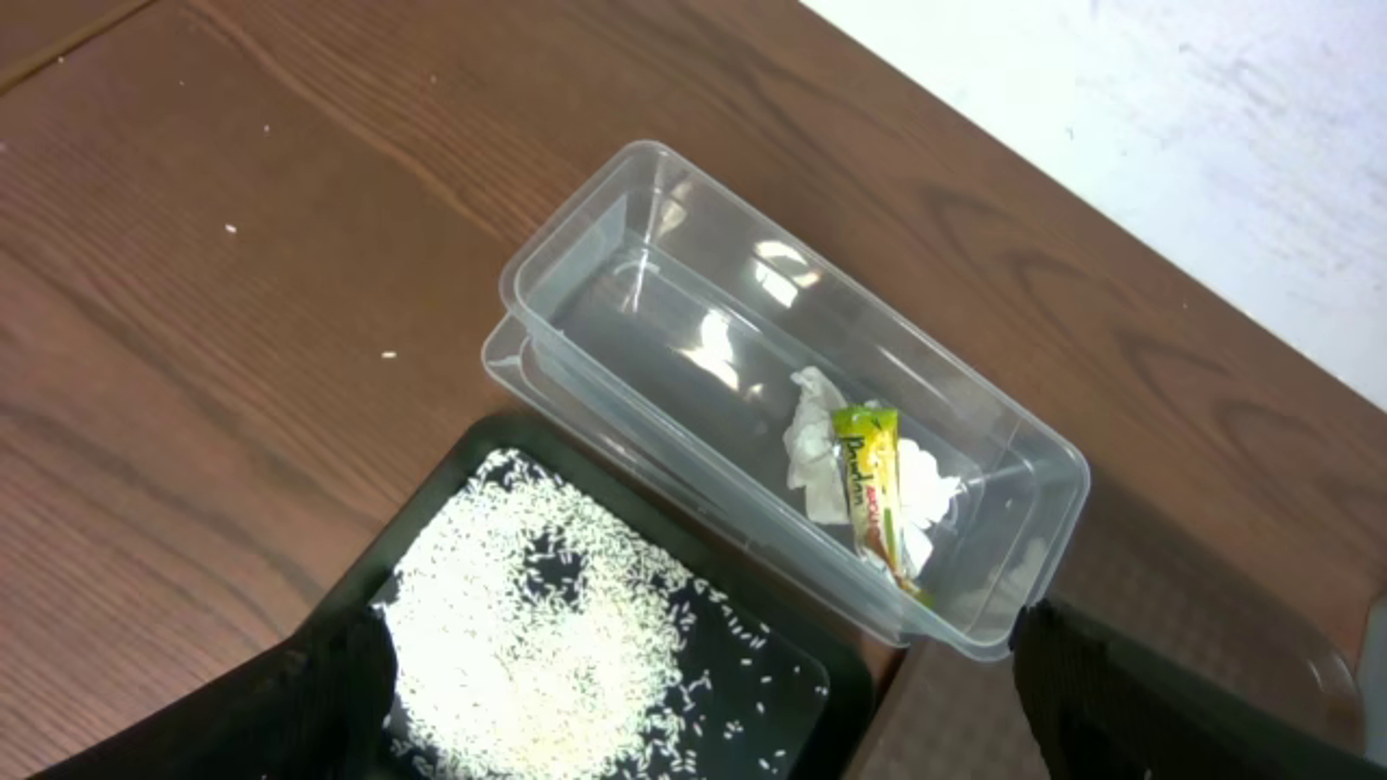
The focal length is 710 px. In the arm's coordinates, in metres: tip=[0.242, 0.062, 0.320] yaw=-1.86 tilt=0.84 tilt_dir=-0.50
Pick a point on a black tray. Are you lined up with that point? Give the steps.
Black tray: at (811, 724)
Going straight down, the gripper lands at: (558, 652)
Gap right in the image ≈ 0.148 m
Gap up in the image ≈ -0.039 m
Image right, in the arm's axes = (cos(yaw), sin(yaw)) = (cos(-1.86), sin(-1.86)) = (-0.285, -0.958)
Image up, in the arm's axes = (-sin(yaw), cos(yaw)) = (0.958, -0.285)
Move = gap right · image right + gap up · image up = 0.148 · (-0.285, -0.958) + (-0.039) · (0.958, -0.285) = (-0.080, -0.131) m
New position = tip + move = (0.242, 0.062) + (-0.080, -0.131) = (0.162, -0.069) m
Distance to move = √((-0.080)² + (-0.131)²) = 0.153 m
Lined up (within 0.02 m)? 0.153 ≥ 0.02, so no
